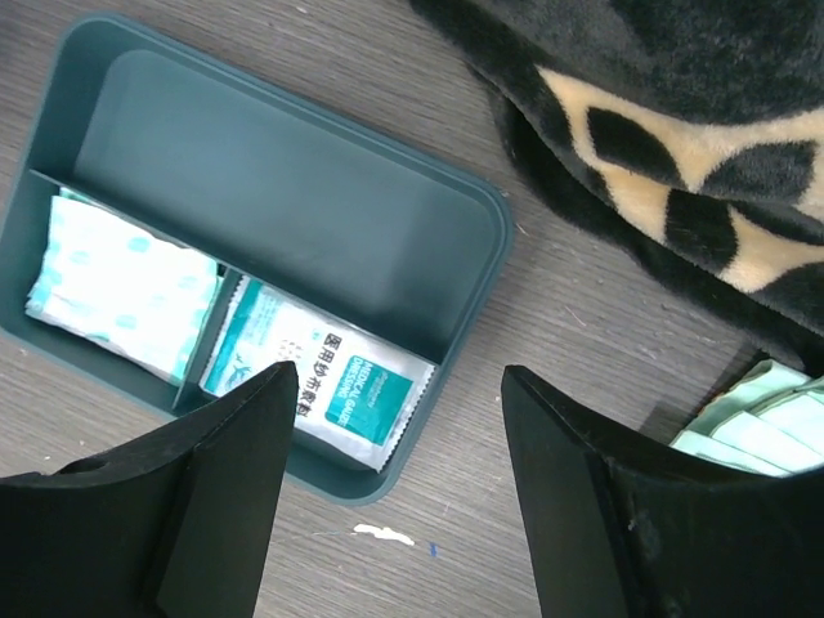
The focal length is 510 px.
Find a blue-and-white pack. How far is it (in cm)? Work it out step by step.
Pixel: (362, 383)
Edges: (221, 331), (409, 419)
Apparent size = √((409 − 221)² + (419 − 331)²) = 208 px
Real size ≈ 9.9 cm
Distance from the camera = focal length × real size ÷ apparent size = 510 × 9.9 ÷ 208 = 24.3 cm
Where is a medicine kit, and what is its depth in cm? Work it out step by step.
Pixel: (281, 232)
Edges: (163, 413), (306, 100)
Apparent size = √((306 − 163)² + (413 − 100)²) = 344 px
Real size ≈ 15.4 cm
Distance from the camera = focal length × real size ÷ apparent size = 510 × 15.4 ÷ 344 = 22.8 cm
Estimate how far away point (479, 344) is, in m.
0.242
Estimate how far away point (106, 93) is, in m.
0.245
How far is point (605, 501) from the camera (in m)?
0.075
